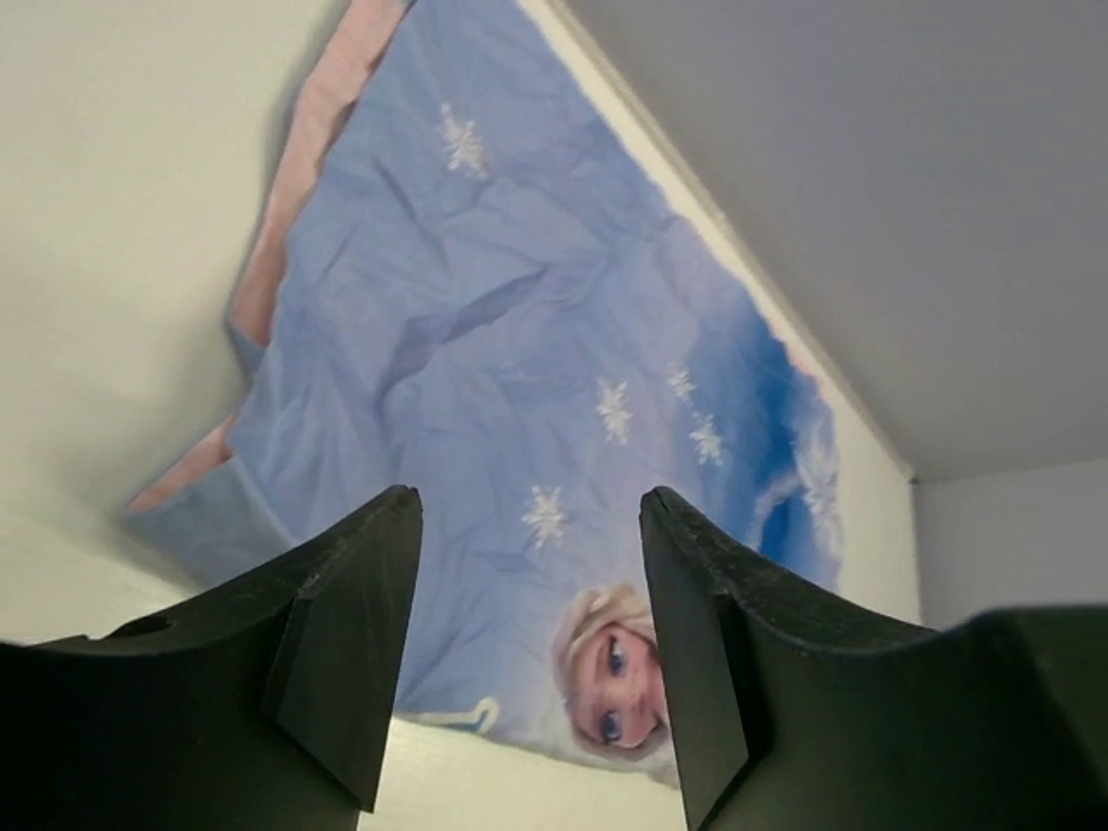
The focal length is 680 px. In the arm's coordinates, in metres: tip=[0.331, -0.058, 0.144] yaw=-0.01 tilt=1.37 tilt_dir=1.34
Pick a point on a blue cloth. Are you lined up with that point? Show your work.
Blue cloth: pixel (509, 338)
Where the gripper would land if it went straight down: (258, 571)
Gap right in the image ≈ 0.109 m
Gap up in the image ≈ 0.132 m
Image right, in the arm's axes = (cos(yaw), sin(yaw)) = (cos(-0.01), sin(-0.01)) = (1.000, -0.010)
Image up, in the arm's axes = (-sin(yaw), cos(yaw)) = (0.010, 1.000)
Move = gap right × image right + gap up × image up = 0.109 × (1.000, -0.010) + 0.132 × (0.010, 1.000) = (0.110, 0.131) m
New position = tip + move = (0.331, -0.058) + (0.110, 0.131) = (0.441, 0.073) m
Length of the move = √(0.110² + 0.131²) = 0.171 m
Lined up (within 0.02 m)? 0.171 ≥ 0.02, so no
